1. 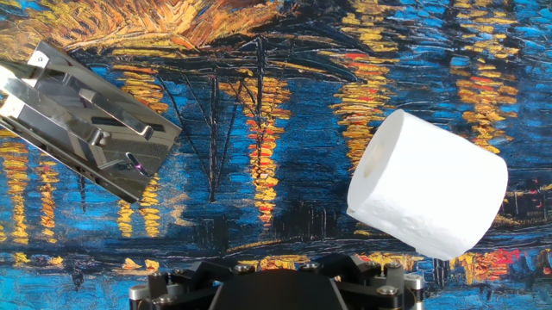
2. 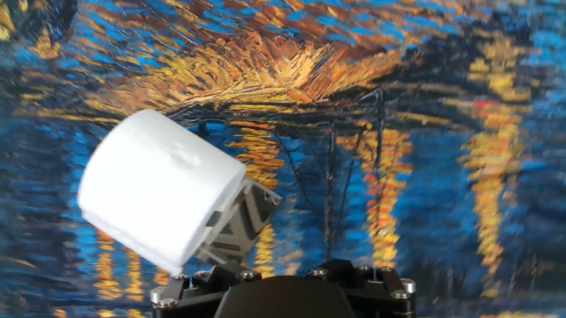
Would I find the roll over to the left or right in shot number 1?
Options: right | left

right

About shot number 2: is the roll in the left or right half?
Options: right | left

left

